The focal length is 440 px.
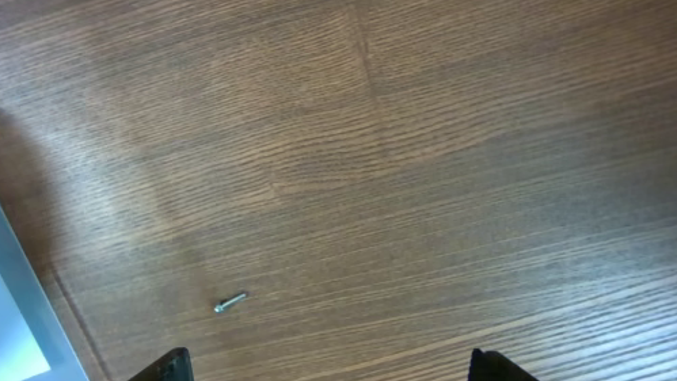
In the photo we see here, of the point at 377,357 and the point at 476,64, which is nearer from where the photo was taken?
the point at 476,64

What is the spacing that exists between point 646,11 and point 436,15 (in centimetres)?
12.6

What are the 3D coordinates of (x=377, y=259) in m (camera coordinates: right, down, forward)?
(0.026, 0.045, 0.284)

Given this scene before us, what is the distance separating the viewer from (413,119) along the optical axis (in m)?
0.274

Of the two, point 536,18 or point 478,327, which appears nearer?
point 536,18

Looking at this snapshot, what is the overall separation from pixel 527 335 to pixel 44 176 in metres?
0.333

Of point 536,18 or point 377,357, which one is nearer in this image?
point 536,18

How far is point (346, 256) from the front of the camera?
0.285 meters

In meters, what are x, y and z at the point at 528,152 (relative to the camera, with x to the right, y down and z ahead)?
(0.119, -0.024, 0.275)

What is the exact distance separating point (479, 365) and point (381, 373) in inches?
8.76

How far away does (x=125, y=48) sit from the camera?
0.895 ft

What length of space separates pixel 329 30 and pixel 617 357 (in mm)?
286

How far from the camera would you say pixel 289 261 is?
286 mm

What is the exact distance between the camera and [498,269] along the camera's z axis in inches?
11.16

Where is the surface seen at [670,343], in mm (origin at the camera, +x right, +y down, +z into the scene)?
(224, 103, 287)

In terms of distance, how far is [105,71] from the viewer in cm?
27.5

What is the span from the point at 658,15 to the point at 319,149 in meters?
0.219

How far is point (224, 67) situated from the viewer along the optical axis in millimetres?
273

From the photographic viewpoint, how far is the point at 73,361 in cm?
29.5

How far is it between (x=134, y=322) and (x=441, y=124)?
24.0 cm

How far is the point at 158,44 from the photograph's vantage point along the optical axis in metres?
0.272
